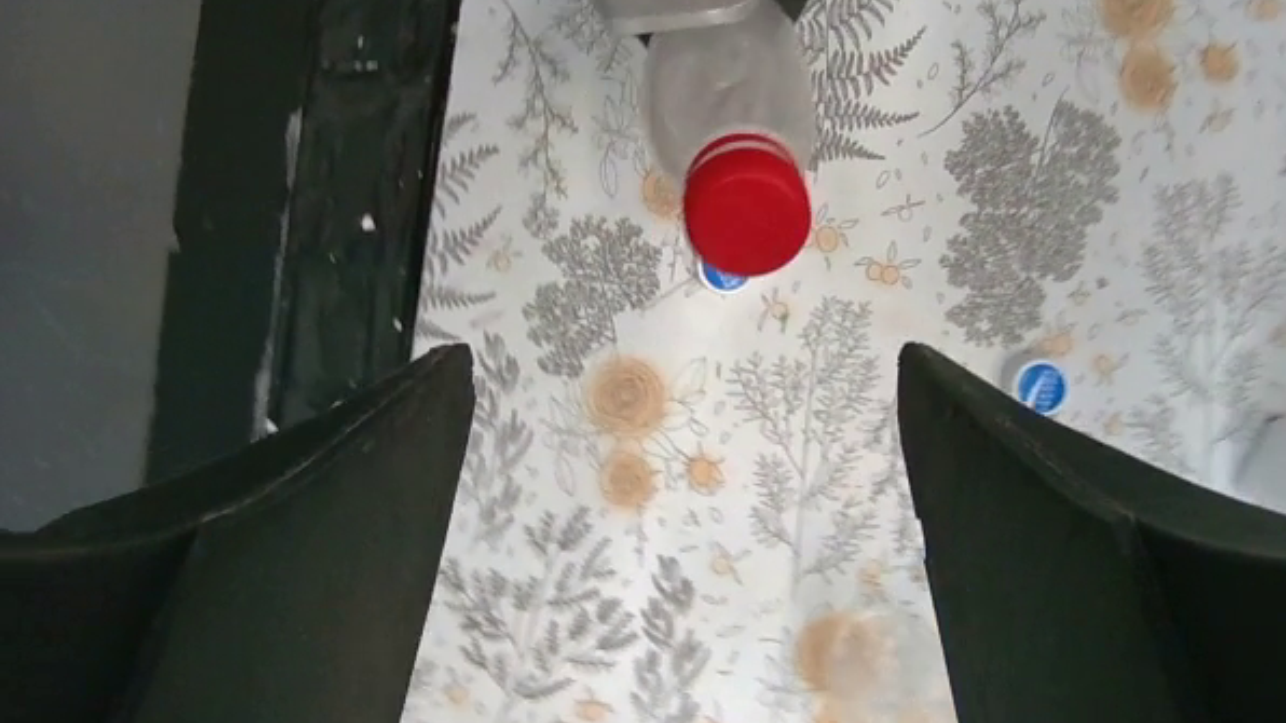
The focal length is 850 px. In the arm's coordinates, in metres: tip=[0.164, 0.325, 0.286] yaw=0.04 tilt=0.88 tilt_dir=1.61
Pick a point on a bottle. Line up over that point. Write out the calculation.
Bottle: pixel (726, 89)
Going straight down, the gripper lands at: (693, 296)
Gap right in the picture ≈ 0.011 m
Gap up in the picture ≈ 0.066 m
Picture right, in the arm's axes = (cos(yaw), sin(yaw)) = (cos(0.04), sin(0.04)) = (0.999, 0.040)
Picture up, in the arm's axes = (-sin(yaw), cos(yaw)) = (-0.040, 0.999)
Move = gap right × picture right + gap up × picture up = 0.011 × (0.999, 0.040) + 0.066 × (-0.040, 0.999) = (0.008, 0.066) m
New position = tip + move = (0.164, 0.325) + (0.008, 0.066) = (0.172, 0.391) m
Distance to move = √(0.008² + 0.066²) = 0.066 m
Lined up before moving (within 0.02 m)? 0.066 ≥ 0.02, so no
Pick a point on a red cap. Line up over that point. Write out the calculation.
Red cap: pixel (745, 191)
Going straight down, the gripper lands at: (693, 296)
Gap right in the picture ≈ 0.014 m
Gap up in the picture ≈ 0.034 m
Picture right, in the arm's axes = (cos(yaw), sin(yaw)) = (cos(0.04), sin(0.04)) = (0.999, 0.040)
Picture up, in the arm's axes = (-sin(yaw), cos(yaw)) = (-0.040, 0.999)
Move = gap right × picture right + gap up × picture up = 0.014 × (0.999, 0.040) + 0.034 × (-0.040, 0.999) = (0.013, 0.035) m
New position = tip + move = (0.164, 0.325) + (0.013, 0.035) = (0.177, 0.360) m
Distance to move = √(0.013² + 0.035²) = 0.037 m
Lined up before moving (within 0.02 m)? 0.037 ≥ 0.02, so no
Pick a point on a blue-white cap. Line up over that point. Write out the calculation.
Blue-white cap: pixel (1043, 387)
Going straight down, the gripper lands at: (693, 296)
Gap right in the picture ≈ 0.172 m
Gap up in the picture ≈ -0.045 m
Picture right, in the arm's axes = (cos(yaw), sin(yaw)) = (cos(0.04), sin(0.04)) = (0.999, 0.040)
Picture up, in the arm's axes = (-sin(yaw), cos(yaw)) = (-0.040, 0.999)
Move = gap right × picture right + gap up × picture up = 0.172 × (0.999, 0.040) + (-0.045) × (-0.040, 0.999) = (0.174, -0.038) m
New position = tip + move = (0.164, 0.325) + (0.174, -0.038) = (0.338, 0.287) m
Distance to move = √(0.174² + (-0.038)²) = 0.178 m
Lined up before moving (within 0.02 m)? 0.178 ≥ 0.02, so no
